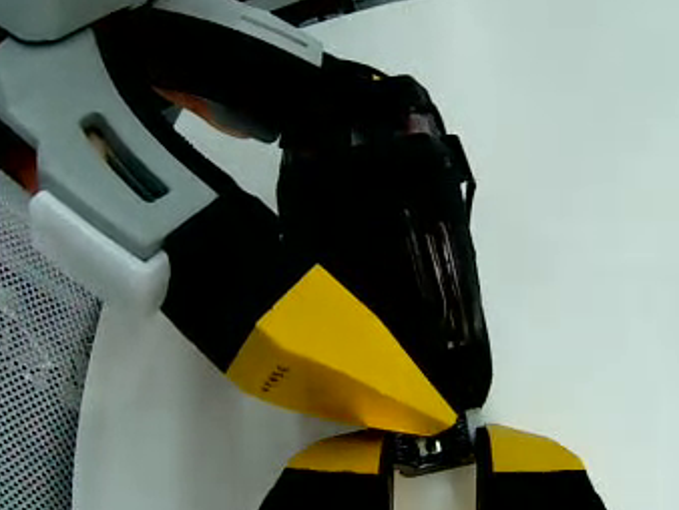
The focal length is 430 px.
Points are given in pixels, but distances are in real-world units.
[INFO] dist pixel 258,478 to pixel 284,382: 76 mm
[INFO] pixel 258,478 farther than pixel 284,382 by: 49 mm
[INFO] closer to viewer pixel 467,53 vs pixel 422,382: Pixel 422,382
[INFO] pixel 473,302 range from camera: 107 mm
